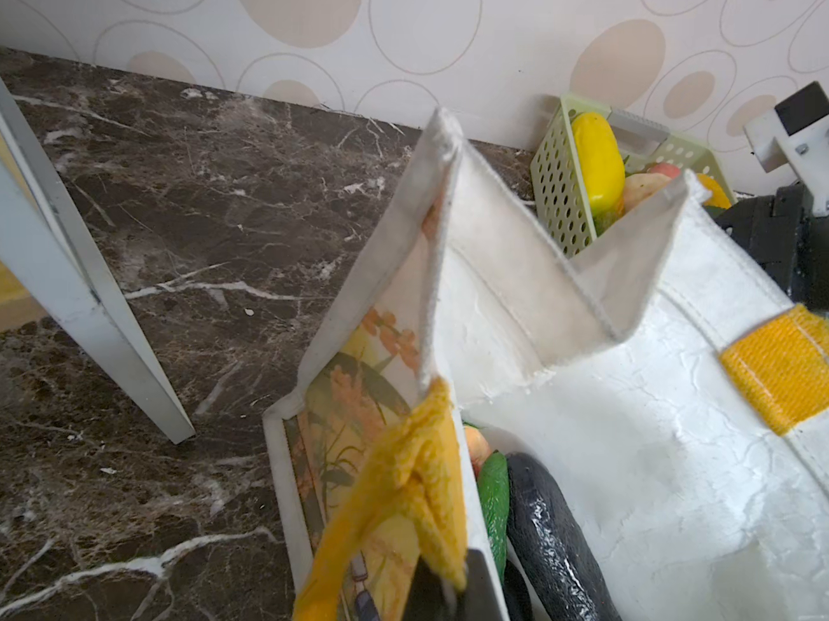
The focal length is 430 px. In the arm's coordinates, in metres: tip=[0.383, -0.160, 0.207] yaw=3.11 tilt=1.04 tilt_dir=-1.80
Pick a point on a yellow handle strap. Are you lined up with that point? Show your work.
Yellow handle strap: at (409, 481)
Going straight down, the gripper lands at: (333, 601)
Error right in the image ≈ -0.014 m (as if seen from straight overhead; perspective puts the point's pixel right of the landing spot)
Error up in the image ≈ 0.014 m
Image right, in the arm's axes = (cos(yaw), sin(yaw)) = (cos(3.11), sin(3.11)) = (-1.000, 0.032)
Image up, in the arm's axes = (-sin(yaw), cos(yaw)) = (-0.032, -1.000)
Move = error right × image right + error up × image up = -0.014 × (-1.000, 0.032) + 0.014 × (-0.032, -1.000) = (0.014, -0.014) m
Goal = tip + move = (0.383, -0.160) + (0.014, -0.014) = (0.397, -0.174) m
Distance to move = √(0.014² + (-0.014)²) = 0.01980 m
Lined up (within 0.02 m)? 0.01980 < 0.02, so yes
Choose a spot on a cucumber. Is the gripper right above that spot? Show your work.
Cucumber: at (494, 475)
Going straight down, the gripper lands at: (333, 601)
Error right in the image ≈ 0.071 m
Error up in the image ≈ 0.055 m
Image right, in the arm's axes = (cos(yaw), sin(yaw)) = (cos(3.11), sin(3.11)) = (-1.000, 0.032)
Image up, in the arm's axes = (-sin(yaw), cos(yaw)) = (-0.032, -1.000)
Move = error right × image right + error up × image up = 0.071 × (-1.000, 0.032) + 0.055 × (-0.032, -1.000) = (-0.073, -0.053) m
Goal = tip + move = (0.383, -0.160) + (-0.073, -0.053) = (0.310, -0.213) m
Distance to move = √((-0.073)² + (-0.053)²) = 0.090 m
Lined up (within 0.02 m)? 0.090 ≥ 0.02, so no
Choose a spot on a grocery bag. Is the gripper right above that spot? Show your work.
Grocery bag: at (799, 586)
Going straight down, the gripper lands at: (333, 601)
Error right in the image ≈ 0.193 m
Error up in the image ≈ 0.002 m
Image right, in the arm's axes = (cos(yaw), sin(yaw)) = (cos(3.11), sin(3.11)) = (-1.000, 0.032)
Image up, in the arm's axes = (-sin(yaw), cos(yaw)) = (-0.032, -1.000)
Move = error right × image right + error up × image up = 0.193 × (-1.000, 0.032) + 0.002 × (-0.032, -1.000) = (-0.193, 0.004) m
Goal = tip + move = (0.383, -0.160) + (-0.193, 0.004) = (0.190, -0.156) m
Distance to move = √((-0.193)² + 0.004²) = 0.193 m
Lined up (within 0.02 m)? 0.193 ≥ 0.02, so no
